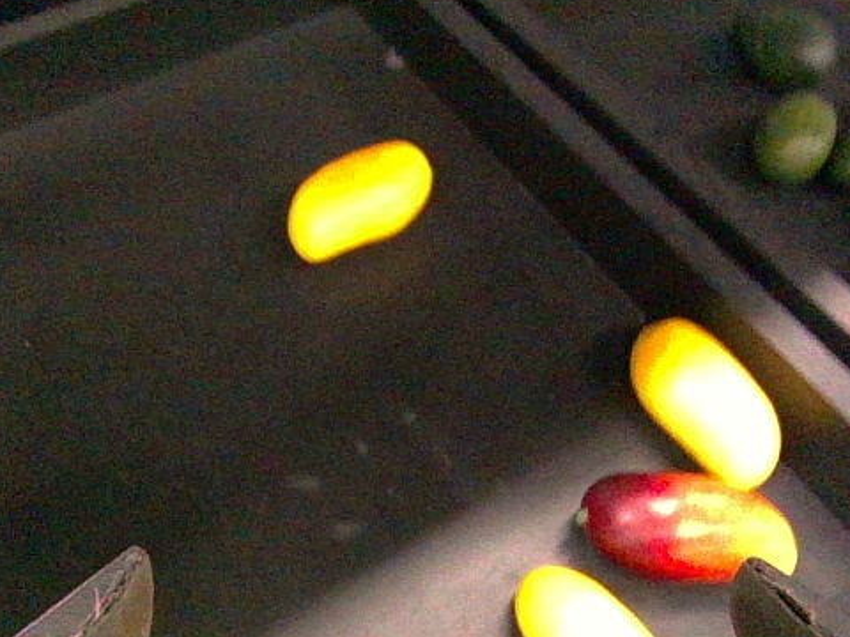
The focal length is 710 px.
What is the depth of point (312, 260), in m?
0.539
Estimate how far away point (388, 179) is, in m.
0.530
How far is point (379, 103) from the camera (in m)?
0.651
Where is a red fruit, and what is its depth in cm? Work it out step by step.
Location: (672, 526)
Edges: (576, 521), (791, 533)
Span in the image = √((791 − 576)² + (533 − 521)²) = 215 px
True span ≈ 11.9 cm
Distance from the camera = focal length × true span / span in the image = 710 × 11.9 / 215 = 39.3 cm
